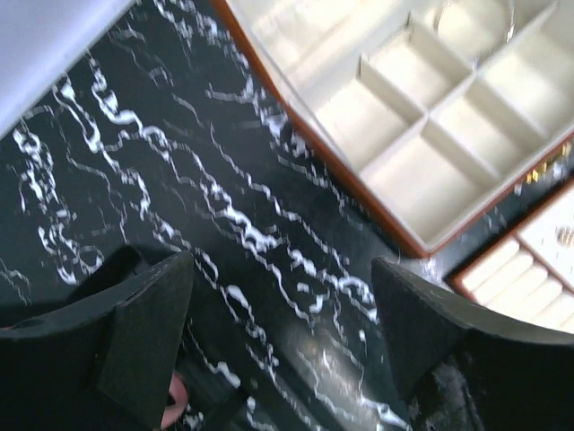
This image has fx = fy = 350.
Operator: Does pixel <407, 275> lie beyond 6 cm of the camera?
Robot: Yes.
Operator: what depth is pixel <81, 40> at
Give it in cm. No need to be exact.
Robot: The camera is 41 cm from pixel <81, 40>.
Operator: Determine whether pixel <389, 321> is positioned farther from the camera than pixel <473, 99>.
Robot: No.
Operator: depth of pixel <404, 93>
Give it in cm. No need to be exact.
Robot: About 30 cm from the camera.
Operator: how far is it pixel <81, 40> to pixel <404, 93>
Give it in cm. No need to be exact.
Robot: Best guess: 38 cm.
